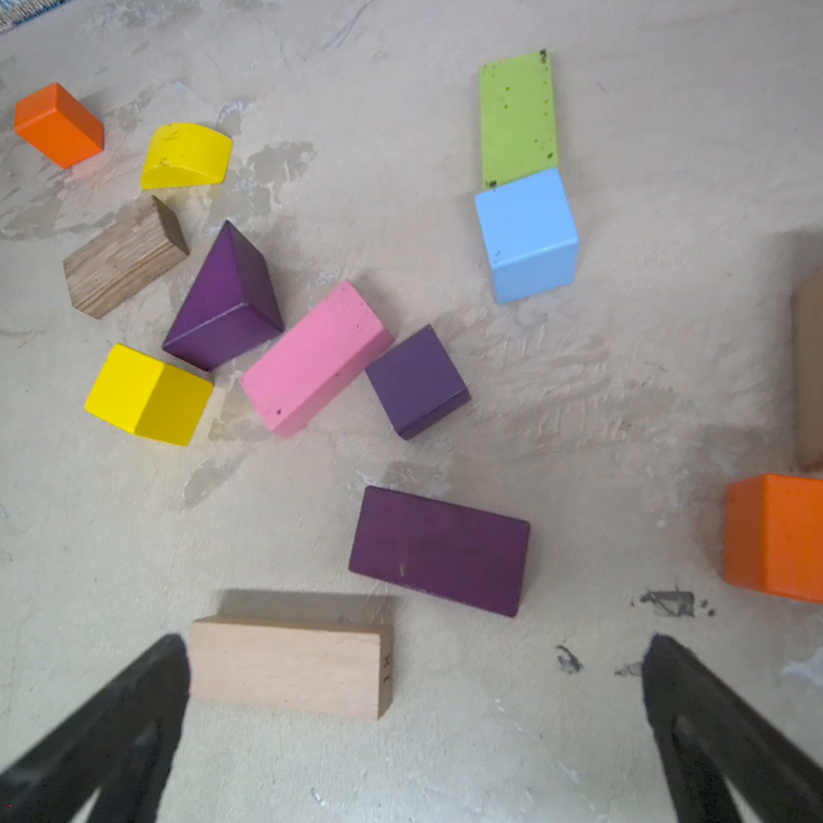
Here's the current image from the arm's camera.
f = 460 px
Query: Compute the left/right, up/down and forward/back components of the move to the pink bar located at (315, 357), in the hand frame.
Result: Left 0.043 meters, up 0.020 meters, forward 0.116 meters.
Query: What's the left-right, up-down, front-back correction to get the jaws on the purple wedge located at (226, 299)?
Result: Left 0.080 meters, up 0.040 meters, forward 0.125 meters.
Query: Would lining up on the plain wooden bar located at (289, 666) mean heading right? Answer yes or no.
Result: No.
Query: does the purple bar located at (439, 551) fall within 0.1 meters of gripper tips
Answer yes or no.
Result: Yes.
Query: fingertips to the purple cube located at (416, 381) under 0.06 meters? Answer yes or no.
Result: No.
Query: Is the gripper going to be short of the plain wooden bar located at (289, 666) even after moving 0.02 meters in the direction it points? Answer yes or no.
Result: Yes.
